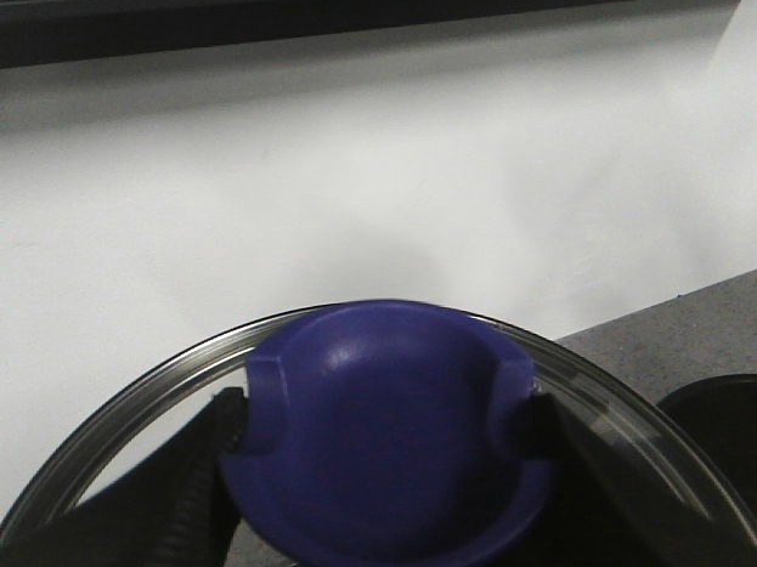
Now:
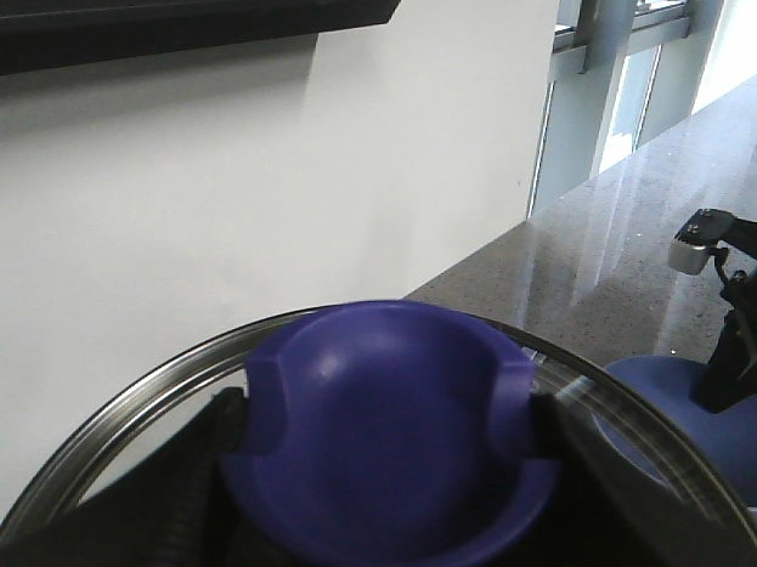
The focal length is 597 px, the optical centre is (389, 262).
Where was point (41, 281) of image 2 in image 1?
[478, 189]
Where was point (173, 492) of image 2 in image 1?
on the gripper
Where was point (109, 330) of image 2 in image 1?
[506, 241]
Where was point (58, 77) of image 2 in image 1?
[537, 21]
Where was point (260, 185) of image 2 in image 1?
[650, 134]
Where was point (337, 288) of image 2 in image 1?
[684, 248]
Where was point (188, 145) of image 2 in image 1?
[607, 89]
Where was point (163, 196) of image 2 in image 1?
[575, 132]
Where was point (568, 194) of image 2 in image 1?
out of view
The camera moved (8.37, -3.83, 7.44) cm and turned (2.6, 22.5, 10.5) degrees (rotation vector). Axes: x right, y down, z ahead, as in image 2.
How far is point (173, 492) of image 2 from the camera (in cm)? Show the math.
Same point in image 1: it moves with the camera, so can't triangulate
Depth ≈ 8.8 cm
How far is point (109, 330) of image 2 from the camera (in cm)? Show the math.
Same point in image 1: (506, 241)
Lens distortion: small
With the camera's turn undone = (506, 241) rotated by (-2.6, -22.5, -10.5) degrees = (266, 269)
Parallax in x = 266 − 109 = 157 px
Pixels from centre = 266 − 389 = -123 px
Depth = (focal length × move right − pixels from centre × move ahead) / parallax = (597 × 8.37 − (-123) × 7.44) / 157 = (4996.89 − (-915.12)) / 157 = 5912.01 / 157 = 37.7 cm
